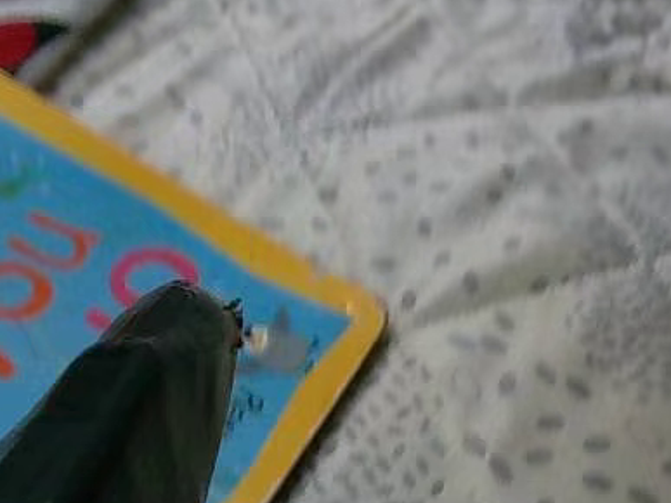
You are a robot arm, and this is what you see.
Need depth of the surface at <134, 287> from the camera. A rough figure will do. Roughly 21 centimeters from the viewpoint.
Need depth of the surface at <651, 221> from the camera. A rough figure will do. Roughly 26 centimeters from the viewpoint.
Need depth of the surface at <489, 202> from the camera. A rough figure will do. Roughly 26 centimeters from the viewpoint.
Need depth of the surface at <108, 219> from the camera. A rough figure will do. Roughly 22 centimeters from the viewpoint.
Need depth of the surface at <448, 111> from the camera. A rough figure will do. Roughly 30 centimeters from the viewpoint.
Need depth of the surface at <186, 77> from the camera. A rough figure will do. Roughly 31 centimeters from the viewpoint.
